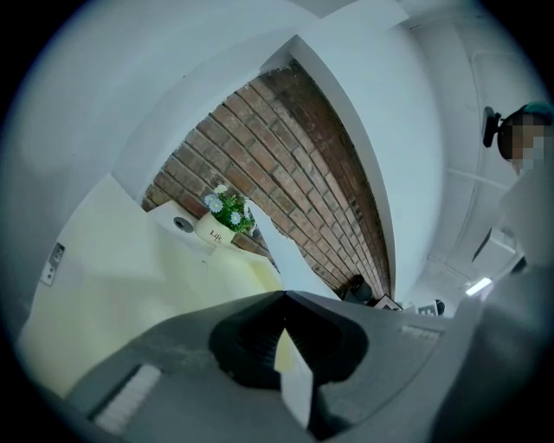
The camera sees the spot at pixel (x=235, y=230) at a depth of 0.392 metres.
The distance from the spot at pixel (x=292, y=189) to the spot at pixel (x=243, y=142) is 0.251 metres.
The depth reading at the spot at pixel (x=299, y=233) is 0.604 metres.
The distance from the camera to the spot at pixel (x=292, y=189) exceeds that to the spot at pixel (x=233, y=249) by 0.141 metres.
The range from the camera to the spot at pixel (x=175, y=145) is 0.313 metres.
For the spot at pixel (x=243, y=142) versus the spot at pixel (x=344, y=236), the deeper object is the spot at pixel (x=344, y=236).
